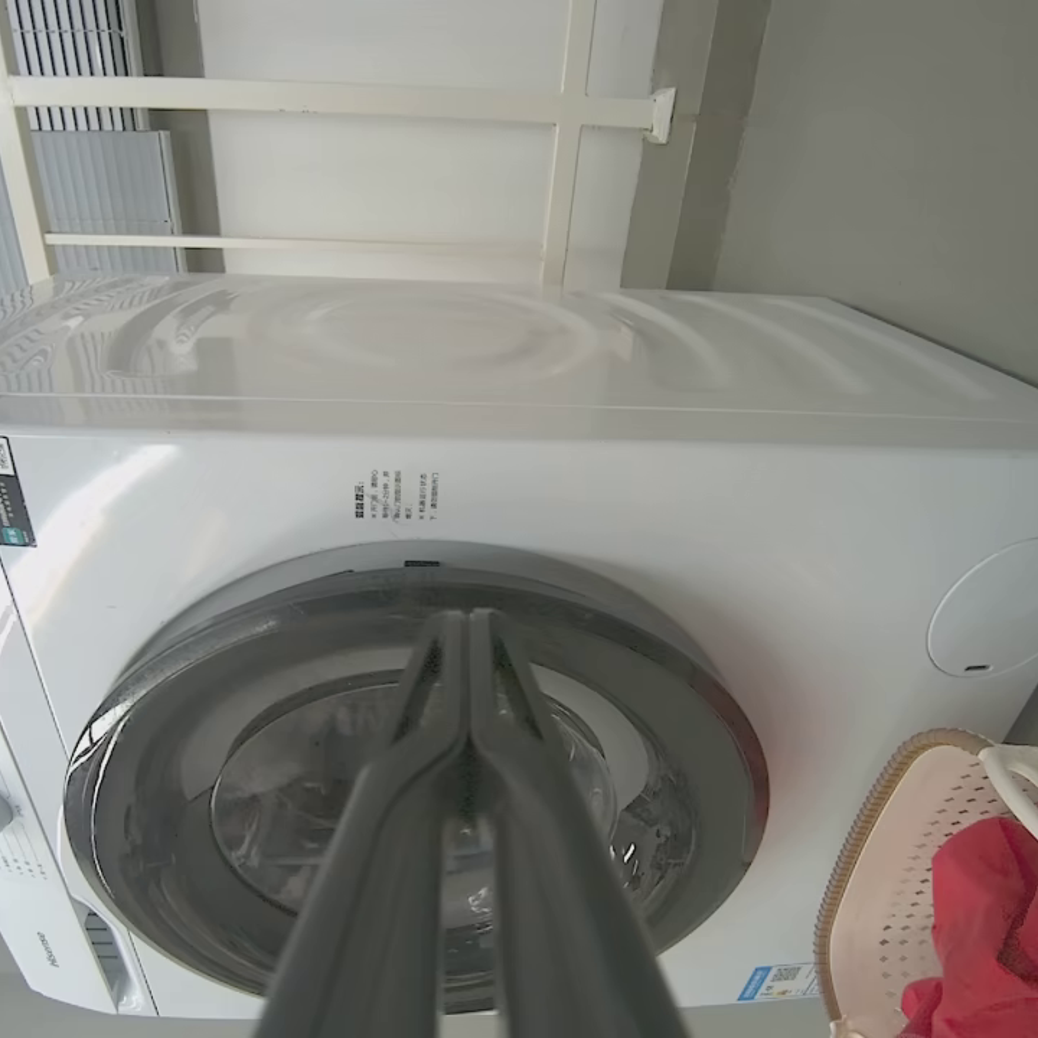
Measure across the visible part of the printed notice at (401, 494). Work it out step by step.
Physical size ≈ 4.6 cm
Endpoints: (352, 494), (440, 494)
Apparent size = 440 − 352 = 88 px
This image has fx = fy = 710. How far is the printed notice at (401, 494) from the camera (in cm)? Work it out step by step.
Distance from the camera = focal length × physical size ÷ apparent size = 710 × 4.6 ÷ 88 = 37.1 cm
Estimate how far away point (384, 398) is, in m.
0.384
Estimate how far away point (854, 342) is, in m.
0.540
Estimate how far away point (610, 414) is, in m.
0.379
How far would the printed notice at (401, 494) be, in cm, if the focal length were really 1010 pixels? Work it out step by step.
Distance from the camera = focal length × physical size ÷ apparent size = 1010 × 4.6 ÷ 88 = 52.8 cm
